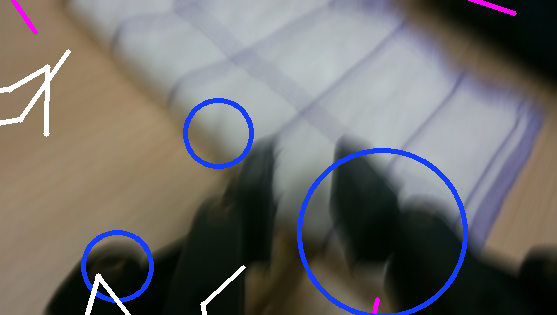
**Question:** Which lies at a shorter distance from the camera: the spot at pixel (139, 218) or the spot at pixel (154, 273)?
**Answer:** The spot at pixel (154, 273)

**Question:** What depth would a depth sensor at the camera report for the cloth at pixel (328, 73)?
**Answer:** ~15.6cm

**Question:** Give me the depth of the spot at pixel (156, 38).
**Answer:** ~14.4cm

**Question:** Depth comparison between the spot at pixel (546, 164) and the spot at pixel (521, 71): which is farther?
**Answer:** The spot at pixel (521, 71)

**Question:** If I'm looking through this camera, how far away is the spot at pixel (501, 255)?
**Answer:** ~11.7cm

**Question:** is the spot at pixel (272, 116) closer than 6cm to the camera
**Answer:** No

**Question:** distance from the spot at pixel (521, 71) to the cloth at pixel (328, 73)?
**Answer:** ~13.3cm

